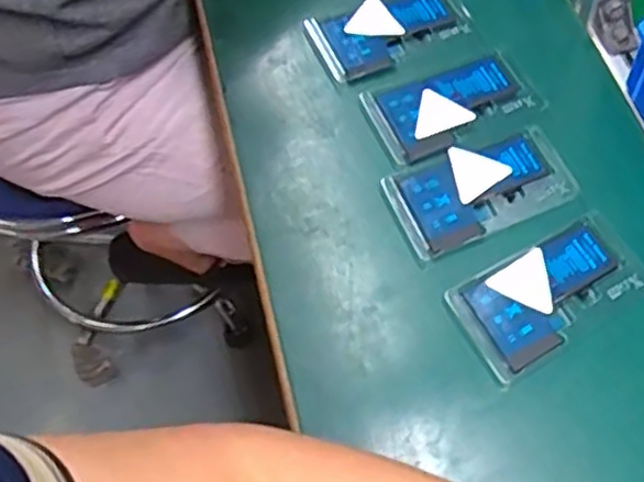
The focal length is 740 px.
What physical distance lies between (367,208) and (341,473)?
19.3cm

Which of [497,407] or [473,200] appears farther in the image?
[473,200]

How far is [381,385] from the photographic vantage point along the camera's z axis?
17.91 inches

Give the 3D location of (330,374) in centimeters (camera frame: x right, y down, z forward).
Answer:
(0.8, 8.0, 46.0)

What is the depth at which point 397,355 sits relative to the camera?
46.2 centimetres

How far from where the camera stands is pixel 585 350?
44.3 centimetres

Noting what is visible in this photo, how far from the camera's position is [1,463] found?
297 millimetres

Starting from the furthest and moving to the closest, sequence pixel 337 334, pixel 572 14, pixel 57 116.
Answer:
pixel 57 116
pixel 572 14
pixel 337 334

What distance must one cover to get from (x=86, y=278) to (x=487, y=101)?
2.948 ft

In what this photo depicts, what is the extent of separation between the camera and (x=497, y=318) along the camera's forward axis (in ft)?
1.509

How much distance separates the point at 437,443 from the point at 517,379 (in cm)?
6.1

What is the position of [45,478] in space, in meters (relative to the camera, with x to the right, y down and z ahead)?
(-0.096, 0.085, 0.304)

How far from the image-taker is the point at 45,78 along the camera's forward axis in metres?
0.698

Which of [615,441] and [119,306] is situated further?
[119,306]

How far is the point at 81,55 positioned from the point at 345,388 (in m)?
0.404

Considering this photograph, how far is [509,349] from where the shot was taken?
453 mm

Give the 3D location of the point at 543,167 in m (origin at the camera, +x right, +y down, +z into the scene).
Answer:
(0.160, -0.053, 0.512)

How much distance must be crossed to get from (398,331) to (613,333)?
137 millimetres

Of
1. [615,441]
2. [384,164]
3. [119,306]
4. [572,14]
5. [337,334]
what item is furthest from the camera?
[119,306]

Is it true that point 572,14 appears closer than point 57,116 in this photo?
Yes

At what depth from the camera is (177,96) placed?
748mm

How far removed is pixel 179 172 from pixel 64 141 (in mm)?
104

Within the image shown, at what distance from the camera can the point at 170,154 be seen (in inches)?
29.71
